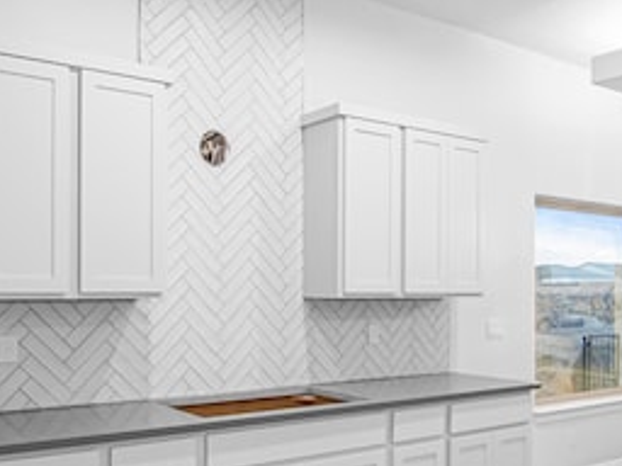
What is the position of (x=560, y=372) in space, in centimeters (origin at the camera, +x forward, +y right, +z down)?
(542, 177, 102)

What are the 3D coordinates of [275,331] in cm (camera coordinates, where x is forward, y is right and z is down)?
(381, -19, 51)

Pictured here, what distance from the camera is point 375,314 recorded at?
4243 millimetres

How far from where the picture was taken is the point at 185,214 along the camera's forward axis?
139 inches

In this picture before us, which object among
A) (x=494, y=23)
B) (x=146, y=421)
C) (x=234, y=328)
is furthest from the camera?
(x=494, y=23)

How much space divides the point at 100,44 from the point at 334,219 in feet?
4.40

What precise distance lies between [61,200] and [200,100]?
102 centimetres

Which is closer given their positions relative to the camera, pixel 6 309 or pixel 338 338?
pixel 6 309

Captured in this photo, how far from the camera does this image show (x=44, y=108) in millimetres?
2840

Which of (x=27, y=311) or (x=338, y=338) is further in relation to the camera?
(x=338, y=338)

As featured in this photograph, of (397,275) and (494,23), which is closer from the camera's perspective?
(397,275)

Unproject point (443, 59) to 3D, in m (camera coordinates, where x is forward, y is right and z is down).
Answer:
(4.79, 0.79, -1.03)

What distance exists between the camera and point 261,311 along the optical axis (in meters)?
3.76

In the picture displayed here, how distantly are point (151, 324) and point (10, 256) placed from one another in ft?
2.74

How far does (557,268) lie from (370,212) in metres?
2.22

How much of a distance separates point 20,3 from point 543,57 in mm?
3534

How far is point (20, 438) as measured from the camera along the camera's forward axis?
243 centimetres

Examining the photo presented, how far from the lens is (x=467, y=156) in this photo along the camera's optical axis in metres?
4.27

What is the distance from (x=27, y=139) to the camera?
279 centimetres

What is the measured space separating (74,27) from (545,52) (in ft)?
10.8

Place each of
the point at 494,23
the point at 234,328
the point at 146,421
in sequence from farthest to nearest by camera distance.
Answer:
the point at 494,23
the point at 234,328
the point at 146,421

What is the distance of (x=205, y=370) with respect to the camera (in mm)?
3541

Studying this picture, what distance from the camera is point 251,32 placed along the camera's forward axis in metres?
3.87
